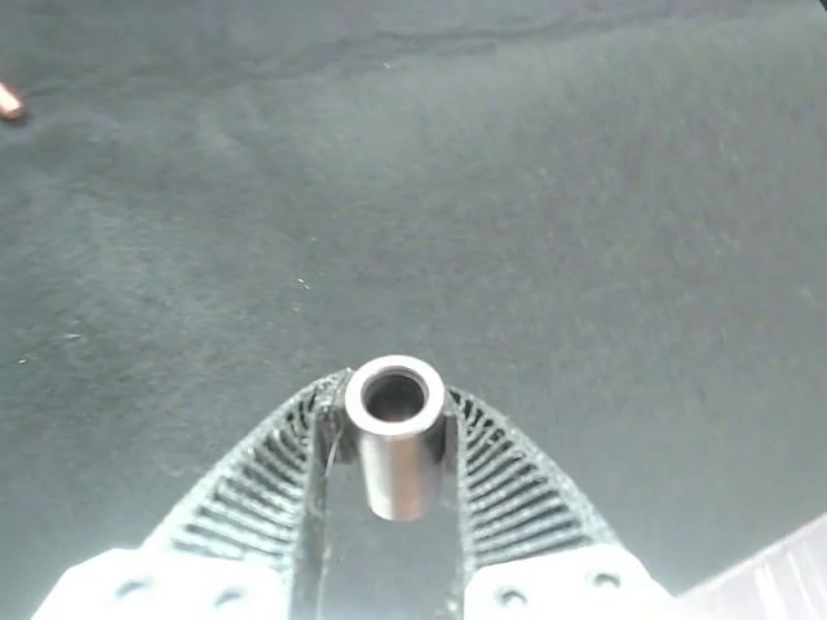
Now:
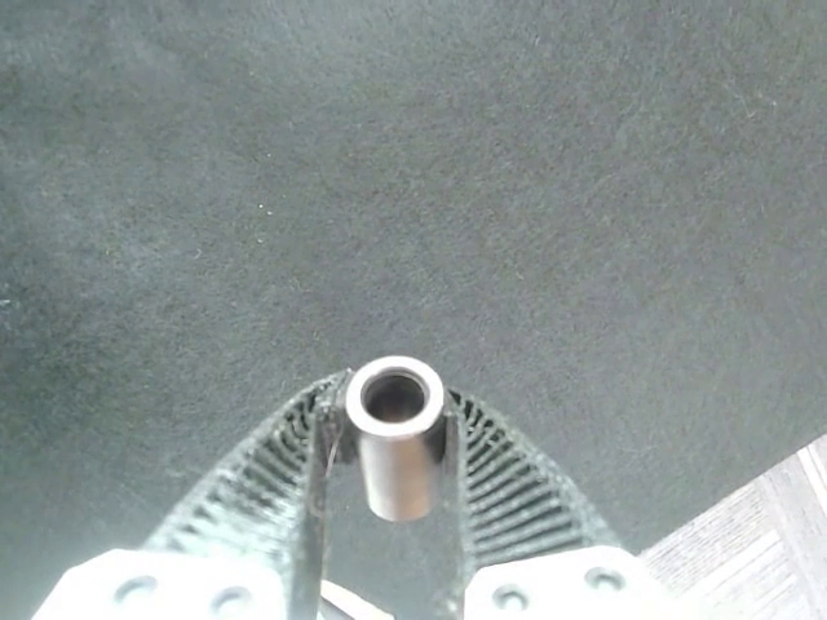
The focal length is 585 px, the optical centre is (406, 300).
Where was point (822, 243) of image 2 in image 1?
[772, 367]
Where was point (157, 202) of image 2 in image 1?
[215, 266]
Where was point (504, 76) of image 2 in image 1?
[514, 197]
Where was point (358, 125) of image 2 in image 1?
[390, 223]
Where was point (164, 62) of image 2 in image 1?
[238, 154]
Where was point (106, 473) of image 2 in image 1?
[135, 499]
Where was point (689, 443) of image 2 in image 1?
[648, 532]
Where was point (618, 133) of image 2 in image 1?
[604, 254]
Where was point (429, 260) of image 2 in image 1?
[437, 342]
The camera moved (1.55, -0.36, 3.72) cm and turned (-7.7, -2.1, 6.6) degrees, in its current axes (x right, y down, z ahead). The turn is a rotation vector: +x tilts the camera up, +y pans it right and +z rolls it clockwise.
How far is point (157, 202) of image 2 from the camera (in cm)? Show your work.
In image 1: (215, 266)
Lens distortion: small
With the camera's turn undone = (215, 266) rotated by (7.7, 2.1, -6.6) degrees = (229, 208)
Parallax in x = 229 − 157 = 72 px
Pixels from centre = 229 − 406 = -177 px
Depth = (focal length × move right − pixels from centre × move ahead) ÷ parallax = (585 × 1.55 − (-177) × 3.72) ÷ 72 = (906.75 − (-658.44)) ÷ 72 = 1565.19 ÷ 72 = 21.7 cm
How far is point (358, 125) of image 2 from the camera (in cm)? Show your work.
In image 1: (390, 223)
Lens distortion: small
With the camera's turn undone = (390, 223) rotated by (7.7, 2.1, -6.6) degrees = (398, 143)
Parallax in x = 398 − 358 = 40 px
Pixels from centre = 398 − 406 = -8 px
Depth = (focal length × move right − pixels from centre × move ahead) ÷ parallax = (585 × 1.55 − (-8) × 3.72) ÷ 40 = (906.75 − (-29.76)) ÷ 40 = 936.51 ÷ 40 = 23.4 cm
